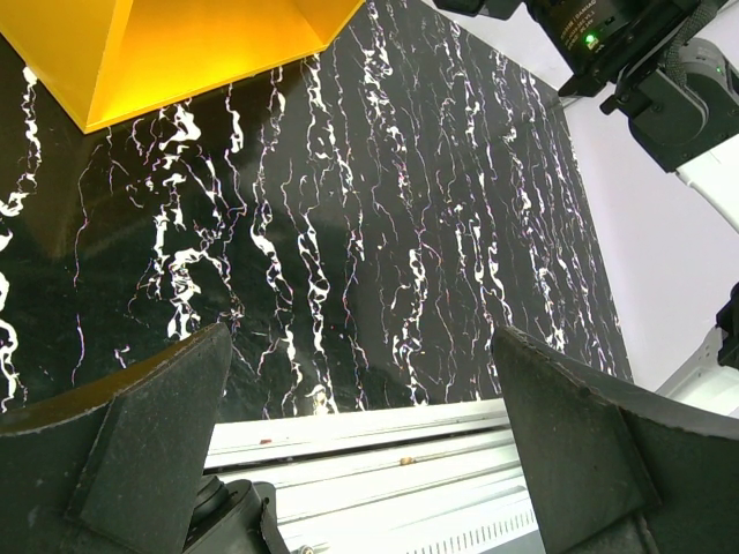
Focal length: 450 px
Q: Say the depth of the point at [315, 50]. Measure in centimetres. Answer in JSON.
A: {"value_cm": 57.9}
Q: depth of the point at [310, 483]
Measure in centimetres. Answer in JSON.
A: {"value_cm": 42.3}
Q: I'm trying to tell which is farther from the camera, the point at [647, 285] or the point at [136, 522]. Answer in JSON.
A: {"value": "point at [647, 285]"}
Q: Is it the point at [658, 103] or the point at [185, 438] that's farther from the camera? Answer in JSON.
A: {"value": "point at [658, 103]"}
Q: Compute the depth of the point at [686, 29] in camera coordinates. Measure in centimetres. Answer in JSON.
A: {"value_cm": 27.7}
